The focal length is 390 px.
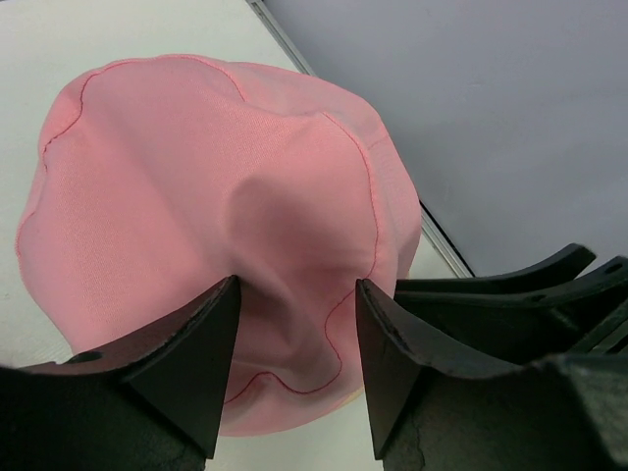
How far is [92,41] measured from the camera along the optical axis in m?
0.416

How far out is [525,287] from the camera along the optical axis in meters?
0.225

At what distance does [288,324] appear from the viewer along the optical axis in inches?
6.05

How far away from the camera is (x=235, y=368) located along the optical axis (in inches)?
6.25

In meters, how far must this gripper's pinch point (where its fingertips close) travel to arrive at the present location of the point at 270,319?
0.020

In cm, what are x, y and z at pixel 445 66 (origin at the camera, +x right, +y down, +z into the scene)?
(15.7, -20.4, 44.9)

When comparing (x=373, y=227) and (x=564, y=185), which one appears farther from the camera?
(x=564, y=185)

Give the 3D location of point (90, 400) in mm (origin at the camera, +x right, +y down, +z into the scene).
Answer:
(-30, 22, 51)

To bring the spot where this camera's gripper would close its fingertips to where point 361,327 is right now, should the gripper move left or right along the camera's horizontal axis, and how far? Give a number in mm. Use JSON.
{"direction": "right", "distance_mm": 22}

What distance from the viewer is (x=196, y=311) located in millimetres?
105

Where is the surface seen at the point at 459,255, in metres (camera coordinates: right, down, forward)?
(0.227, 0.024, 0.591)

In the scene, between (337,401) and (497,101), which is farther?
(497,101)

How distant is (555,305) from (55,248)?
0.697 ft

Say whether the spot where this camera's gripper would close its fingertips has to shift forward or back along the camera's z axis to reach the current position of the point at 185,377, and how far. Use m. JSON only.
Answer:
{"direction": "back", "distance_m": 0.061}

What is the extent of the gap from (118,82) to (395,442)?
0.511ft

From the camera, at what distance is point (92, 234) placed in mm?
156

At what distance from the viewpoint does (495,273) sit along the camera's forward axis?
1.898ft

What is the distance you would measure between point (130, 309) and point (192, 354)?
76 mm

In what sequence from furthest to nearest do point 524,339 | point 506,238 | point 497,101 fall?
point 506,238, point 497,101, point 524,339

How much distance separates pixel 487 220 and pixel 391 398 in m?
0.506

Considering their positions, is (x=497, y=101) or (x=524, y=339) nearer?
(x=524, y=339)

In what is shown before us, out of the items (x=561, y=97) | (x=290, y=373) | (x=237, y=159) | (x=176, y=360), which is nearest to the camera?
(x=176, y=360)

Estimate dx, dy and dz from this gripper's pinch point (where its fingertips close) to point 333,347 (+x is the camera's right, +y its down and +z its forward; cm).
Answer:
(1.4, 2.8, 1.1)

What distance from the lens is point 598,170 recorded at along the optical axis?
15.74 inches

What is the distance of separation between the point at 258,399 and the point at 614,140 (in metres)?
0.418

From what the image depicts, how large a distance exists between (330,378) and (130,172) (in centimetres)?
11.8

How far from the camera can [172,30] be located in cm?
46.0
